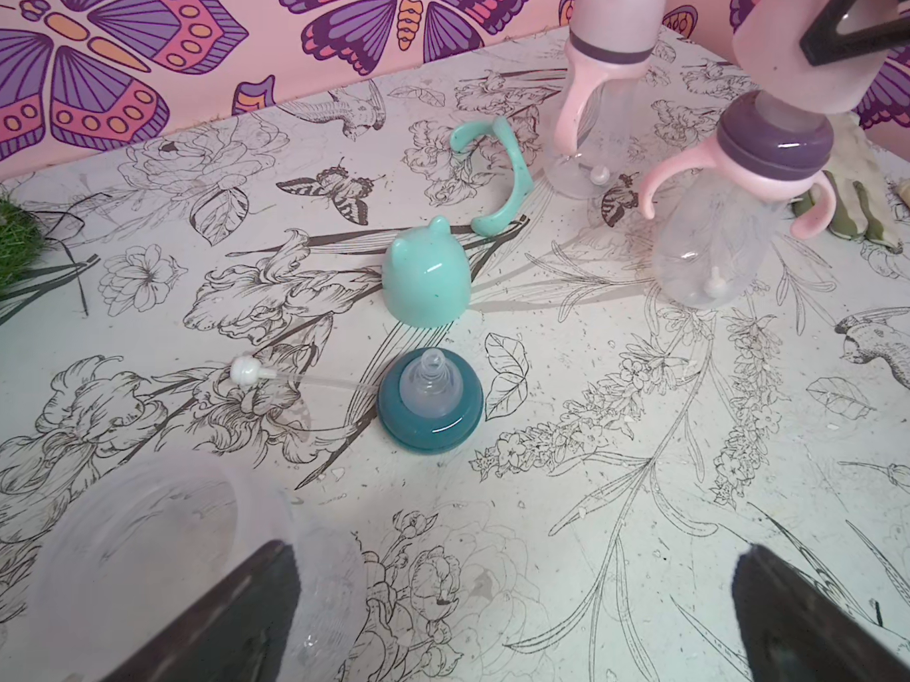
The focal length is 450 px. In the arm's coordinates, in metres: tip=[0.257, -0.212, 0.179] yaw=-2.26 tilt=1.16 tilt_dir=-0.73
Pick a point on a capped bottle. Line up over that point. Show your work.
Capped bottle: pixel (611, 64)
Where the gripper would land: (485, 651)
Gap right in the image ~ 0.074 m
Gap up in the image ~ 0.327 m
Image right, in the arm's axes = (cos(yaw), sin(yaw)) = (cos(-2.26), sin(-2.26)) = (-0.636, -0.772)
Image up, in the arm's axes = (-sin(yaw), cos(yaw)) = (0.772, -0.636)
Move = gap right * image right + gap up * image up = 0.074 * (-0.636, -0.772) + 0.327 * (0.772, -0.636) = (0.205, -0.265) m
Goal = tip + move = (0.257, -0.212) + (0.205, -0.265) = (0.462, -0.477) m
Distance to move = sqrt(0.205**2 + (-0.265)**2) = 0.335 m
Lined up before the move (within 0.02 m)? 0.335 >= 0.02, so no
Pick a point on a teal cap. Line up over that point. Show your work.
Teal cap: pixel (427, 277)
Where the gripper would land: (485, 651)
Gap right in the image ~ -0.051 m
Gap up in the image ~ 0.194 m
Image right, in the arm's axes = (cos(yaw), sin(yaw)) = (cos(-2.26), sin(-2.26)) = (-0.636, -0.772)
Image up, in the arm's axes = (-sin(yaw), cos(yaw)) = (0.772, -0.636)
Move = gap right * image right + gap up * image up = -0.051 * (-0.636, -0.772) + 0.194 * (0.772, -0.636) = (0.182, -0.084) m
Goal = tip + move = (0.257, -0.212) + (0.182, -0.084) = (0.439, -0.296) m
Distance to move = sqrt(0.182**2 + (-0.084)**2) = 0.200 m
Lined up before the move (within 0.02 m)? 0.200 >= 0.02, so no
